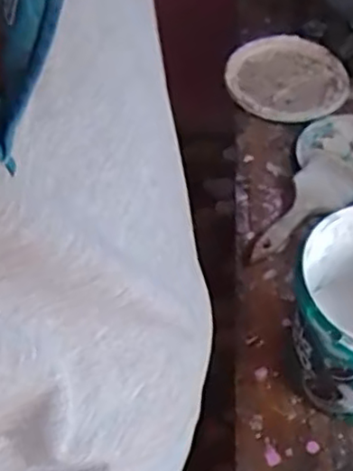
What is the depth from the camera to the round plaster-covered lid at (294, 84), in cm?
97.9
